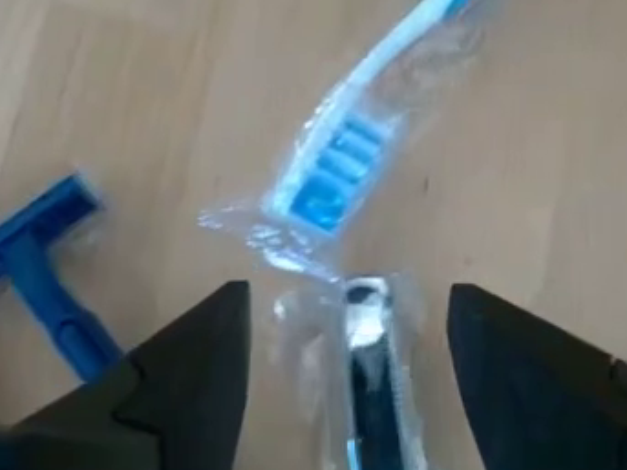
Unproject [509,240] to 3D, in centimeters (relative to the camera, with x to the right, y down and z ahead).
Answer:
(5.0, 0.1, 15.3)

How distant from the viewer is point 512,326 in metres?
0.087

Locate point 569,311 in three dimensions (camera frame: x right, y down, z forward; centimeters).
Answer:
(6.5, 1.9, 15.2)

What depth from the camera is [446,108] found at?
0.155 m

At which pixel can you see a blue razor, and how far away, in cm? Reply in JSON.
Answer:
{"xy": [33, 278], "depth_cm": 13.8}

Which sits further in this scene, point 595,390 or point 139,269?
point 139,269

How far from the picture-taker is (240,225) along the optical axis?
0.150 meters

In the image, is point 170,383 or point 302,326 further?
point 302,326

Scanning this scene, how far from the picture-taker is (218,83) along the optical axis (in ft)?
0.502

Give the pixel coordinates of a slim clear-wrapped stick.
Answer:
(371, 405)

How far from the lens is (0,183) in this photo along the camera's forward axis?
0.148 m

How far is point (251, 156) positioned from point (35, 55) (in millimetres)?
63

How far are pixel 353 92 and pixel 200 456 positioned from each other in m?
0.100

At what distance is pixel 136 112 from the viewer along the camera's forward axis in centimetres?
15.2

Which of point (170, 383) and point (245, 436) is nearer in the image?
point (170, 383)

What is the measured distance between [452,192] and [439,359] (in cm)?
4.2

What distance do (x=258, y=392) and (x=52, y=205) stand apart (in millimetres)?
68

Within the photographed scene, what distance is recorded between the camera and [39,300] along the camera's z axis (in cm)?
13.8

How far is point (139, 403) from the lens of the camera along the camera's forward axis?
2.48 inches
